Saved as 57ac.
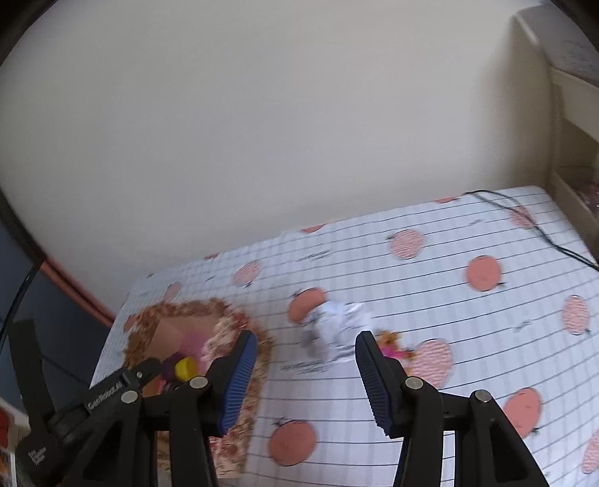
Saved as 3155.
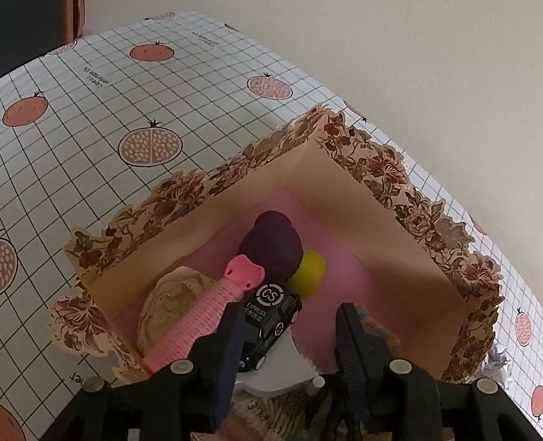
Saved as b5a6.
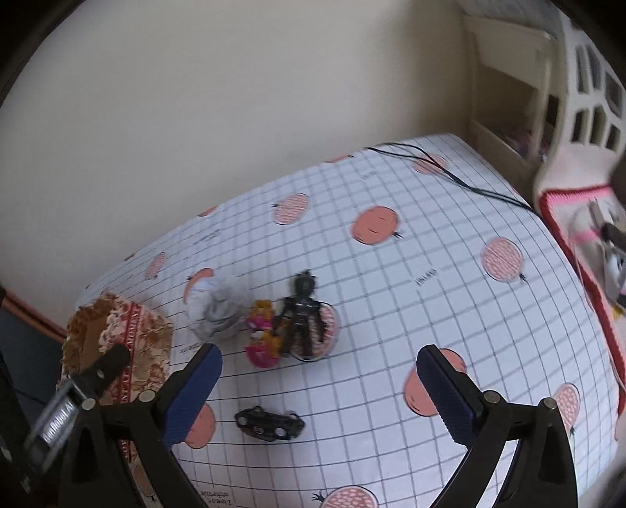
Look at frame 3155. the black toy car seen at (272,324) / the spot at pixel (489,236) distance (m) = 0.50
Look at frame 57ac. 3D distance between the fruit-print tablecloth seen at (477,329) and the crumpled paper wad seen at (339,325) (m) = 0.18
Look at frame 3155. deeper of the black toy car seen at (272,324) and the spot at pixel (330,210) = spot at pixel (330,210)
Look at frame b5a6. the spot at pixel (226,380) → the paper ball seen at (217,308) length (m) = 0.09
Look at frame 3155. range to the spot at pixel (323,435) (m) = 0.18
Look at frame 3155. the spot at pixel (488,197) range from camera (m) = 0.43
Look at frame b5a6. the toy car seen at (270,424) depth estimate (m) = 0.20
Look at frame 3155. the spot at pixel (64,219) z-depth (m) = 0.23
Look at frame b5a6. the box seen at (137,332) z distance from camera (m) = 0.25
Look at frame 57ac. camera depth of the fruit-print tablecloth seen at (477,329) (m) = 0.23
